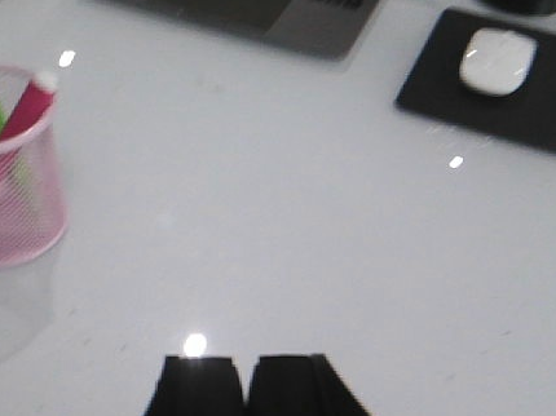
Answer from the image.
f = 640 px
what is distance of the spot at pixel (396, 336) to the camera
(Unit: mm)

409 mm.

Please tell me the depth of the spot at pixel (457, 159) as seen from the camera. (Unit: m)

0.546 m.

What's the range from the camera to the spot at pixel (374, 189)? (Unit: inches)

20.1 in.

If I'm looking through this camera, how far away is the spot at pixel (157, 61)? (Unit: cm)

61.6 cm.

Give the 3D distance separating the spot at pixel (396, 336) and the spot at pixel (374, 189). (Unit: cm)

13.9 cm.

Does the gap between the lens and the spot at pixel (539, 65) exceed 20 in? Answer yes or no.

Yes.

